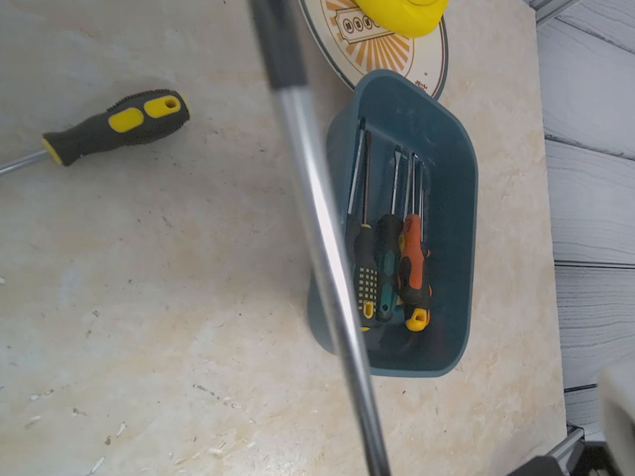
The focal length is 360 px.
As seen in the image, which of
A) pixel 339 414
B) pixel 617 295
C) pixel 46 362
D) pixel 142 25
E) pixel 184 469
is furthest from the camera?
pixel 617 295

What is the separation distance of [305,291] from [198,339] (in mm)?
93

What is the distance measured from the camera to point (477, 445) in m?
0.417

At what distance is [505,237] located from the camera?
503 millimetres

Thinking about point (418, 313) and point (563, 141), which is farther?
point (563, 141)

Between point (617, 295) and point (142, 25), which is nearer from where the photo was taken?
point (142, 25)

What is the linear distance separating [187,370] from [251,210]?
123 mm

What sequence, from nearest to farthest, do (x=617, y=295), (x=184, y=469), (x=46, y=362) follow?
(x=46, y=362) < (x=184, y=469) < (x=617, y=295)

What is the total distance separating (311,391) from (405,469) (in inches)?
5.84

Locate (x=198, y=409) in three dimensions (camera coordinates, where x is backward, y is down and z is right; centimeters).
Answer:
(-26.8, 11.7, -8.3)

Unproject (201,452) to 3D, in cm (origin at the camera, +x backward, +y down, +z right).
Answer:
(-26.5, 14.6, -8.2)

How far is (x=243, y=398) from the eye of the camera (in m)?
0.284

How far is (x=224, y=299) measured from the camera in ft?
0.950

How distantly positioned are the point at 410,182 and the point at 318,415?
0.243m

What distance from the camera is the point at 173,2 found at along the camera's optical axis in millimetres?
305

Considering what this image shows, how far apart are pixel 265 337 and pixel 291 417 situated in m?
0.069

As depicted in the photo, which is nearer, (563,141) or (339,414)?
(339,414)

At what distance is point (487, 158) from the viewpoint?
498 mm

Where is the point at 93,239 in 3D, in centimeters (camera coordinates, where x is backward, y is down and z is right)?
(-25.6, 0.4, -13.6)

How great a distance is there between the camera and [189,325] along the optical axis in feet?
0.901

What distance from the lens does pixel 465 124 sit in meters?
0.480

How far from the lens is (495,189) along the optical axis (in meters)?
0.503

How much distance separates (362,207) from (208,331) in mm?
176
